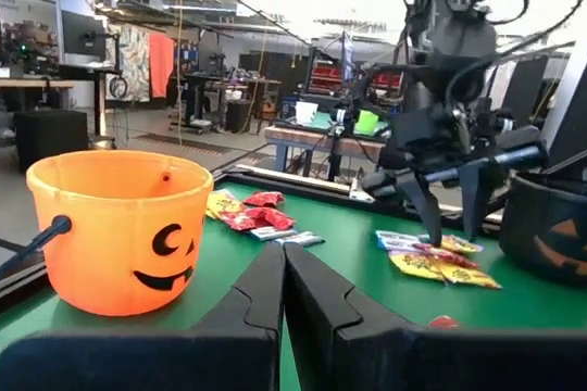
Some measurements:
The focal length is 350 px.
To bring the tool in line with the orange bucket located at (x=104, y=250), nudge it left.
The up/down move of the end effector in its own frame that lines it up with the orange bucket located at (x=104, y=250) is 9 cm down.
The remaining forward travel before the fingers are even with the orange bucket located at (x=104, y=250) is 16 cm.
